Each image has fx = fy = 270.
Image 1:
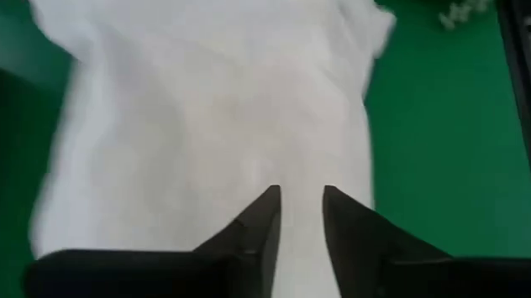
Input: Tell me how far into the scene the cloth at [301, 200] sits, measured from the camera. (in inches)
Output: 9
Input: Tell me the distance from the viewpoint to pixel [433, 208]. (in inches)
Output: 8
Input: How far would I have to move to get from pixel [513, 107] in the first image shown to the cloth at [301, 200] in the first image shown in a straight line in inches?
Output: 7
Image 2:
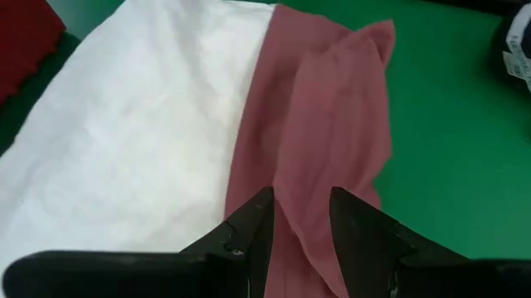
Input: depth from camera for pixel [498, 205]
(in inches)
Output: 9
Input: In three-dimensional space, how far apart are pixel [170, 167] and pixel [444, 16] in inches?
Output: 13
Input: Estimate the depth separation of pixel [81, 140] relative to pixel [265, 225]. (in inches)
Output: 4
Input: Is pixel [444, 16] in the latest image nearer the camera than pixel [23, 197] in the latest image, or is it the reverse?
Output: pixel [23, 197] in the latest image
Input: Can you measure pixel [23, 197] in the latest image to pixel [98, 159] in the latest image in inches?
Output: 2
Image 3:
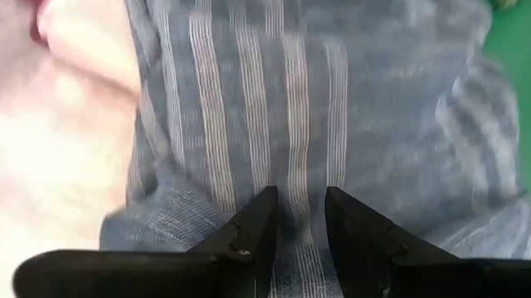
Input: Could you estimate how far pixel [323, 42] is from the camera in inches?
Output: 5
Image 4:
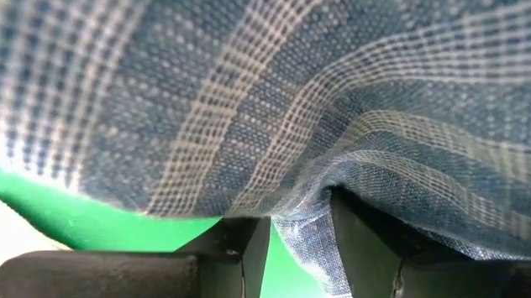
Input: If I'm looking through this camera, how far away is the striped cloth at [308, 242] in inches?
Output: 4
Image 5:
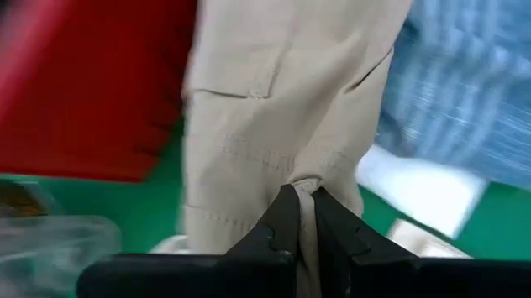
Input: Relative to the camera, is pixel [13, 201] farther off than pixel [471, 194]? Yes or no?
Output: yes
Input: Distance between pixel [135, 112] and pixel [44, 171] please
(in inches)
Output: 4
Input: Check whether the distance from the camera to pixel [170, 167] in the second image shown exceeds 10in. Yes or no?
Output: no
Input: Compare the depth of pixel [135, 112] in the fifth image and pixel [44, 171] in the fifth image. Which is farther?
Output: pixel [135, 112] in the fifth image
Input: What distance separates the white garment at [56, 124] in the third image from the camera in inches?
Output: 6
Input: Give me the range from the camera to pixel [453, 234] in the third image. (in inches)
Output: 5
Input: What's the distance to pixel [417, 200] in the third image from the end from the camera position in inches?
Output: 6
